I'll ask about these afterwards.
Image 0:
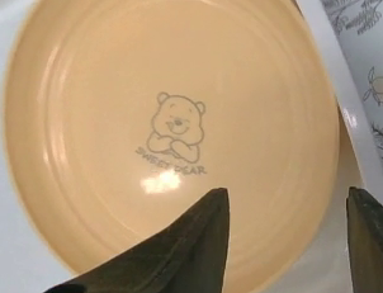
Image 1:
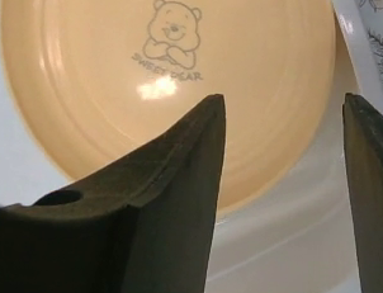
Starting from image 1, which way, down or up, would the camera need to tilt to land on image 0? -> up
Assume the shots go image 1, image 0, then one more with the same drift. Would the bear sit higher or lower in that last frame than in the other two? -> lower
